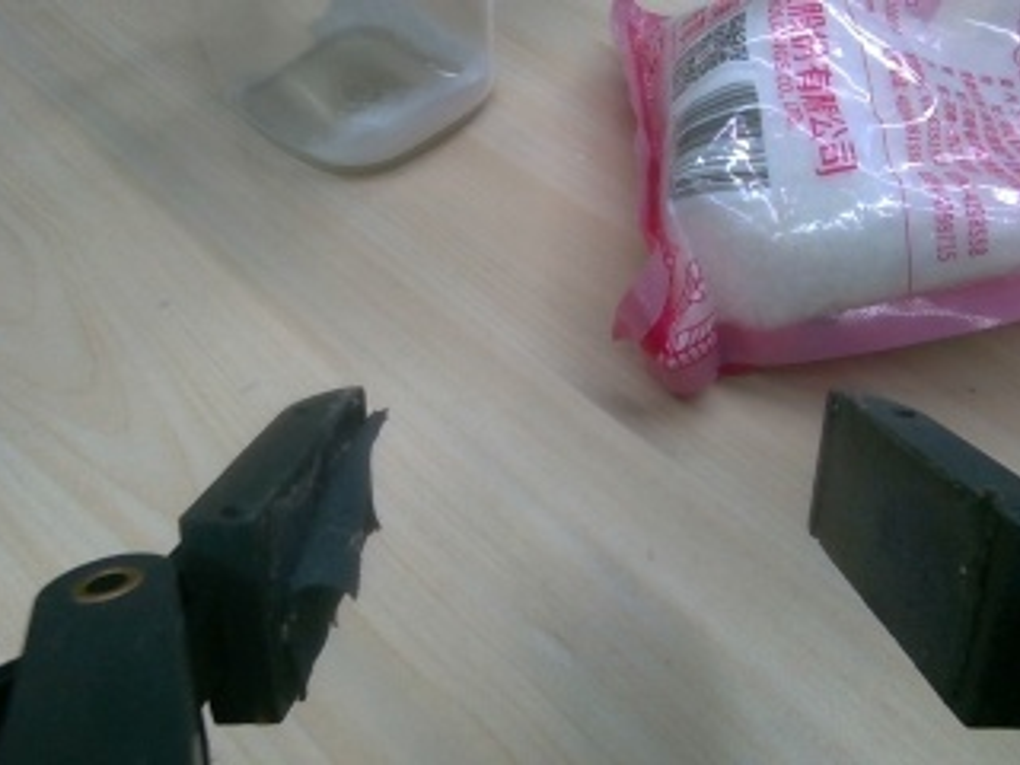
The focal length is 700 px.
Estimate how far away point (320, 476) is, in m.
0.081
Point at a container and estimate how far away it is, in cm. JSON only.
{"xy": [352, 74], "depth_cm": 23.2}
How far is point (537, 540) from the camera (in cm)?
14.5
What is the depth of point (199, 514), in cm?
6.6
